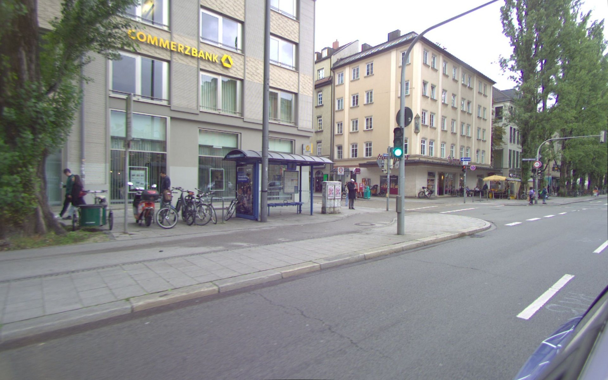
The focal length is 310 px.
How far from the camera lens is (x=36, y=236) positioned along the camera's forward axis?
7.08 meters

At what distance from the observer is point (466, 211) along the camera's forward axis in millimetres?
18221

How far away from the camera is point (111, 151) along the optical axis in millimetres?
17274

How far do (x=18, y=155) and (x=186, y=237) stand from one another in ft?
12.8

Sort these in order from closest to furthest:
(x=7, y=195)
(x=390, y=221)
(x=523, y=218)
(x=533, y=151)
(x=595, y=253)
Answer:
(x=7, y=195), (x=595, y=253), (x=390, y=221), (x=523, y=218), (x=533, y=151)

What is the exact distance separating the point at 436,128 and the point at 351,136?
9.57 m

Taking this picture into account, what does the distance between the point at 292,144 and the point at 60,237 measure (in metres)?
15.9

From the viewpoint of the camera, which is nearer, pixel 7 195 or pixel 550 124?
pixel 7 195

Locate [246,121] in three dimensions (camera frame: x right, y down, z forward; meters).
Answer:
(-3.22, -3.81, 19.10)

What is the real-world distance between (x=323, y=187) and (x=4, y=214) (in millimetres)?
11520

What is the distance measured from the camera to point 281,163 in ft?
47.5

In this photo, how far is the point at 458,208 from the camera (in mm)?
19873

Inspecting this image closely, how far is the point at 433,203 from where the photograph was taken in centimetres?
2487

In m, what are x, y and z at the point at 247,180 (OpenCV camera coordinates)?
(-2.06, -0.23, 12.30)

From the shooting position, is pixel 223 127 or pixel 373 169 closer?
pixel 223 127

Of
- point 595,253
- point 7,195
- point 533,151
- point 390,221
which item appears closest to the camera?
point 7,195

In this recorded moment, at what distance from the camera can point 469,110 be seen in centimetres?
4019

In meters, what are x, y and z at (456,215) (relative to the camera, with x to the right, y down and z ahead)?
(7.82, 1.38, 15.67)

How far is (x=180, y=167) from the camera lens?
16.8m

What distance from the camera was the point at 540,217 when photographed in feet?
49.7

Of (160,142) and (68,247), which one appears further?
(160,142)

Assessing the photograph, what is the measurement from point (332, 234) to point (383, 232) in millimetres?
1625

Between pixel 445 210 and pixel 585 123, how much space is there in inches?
1607
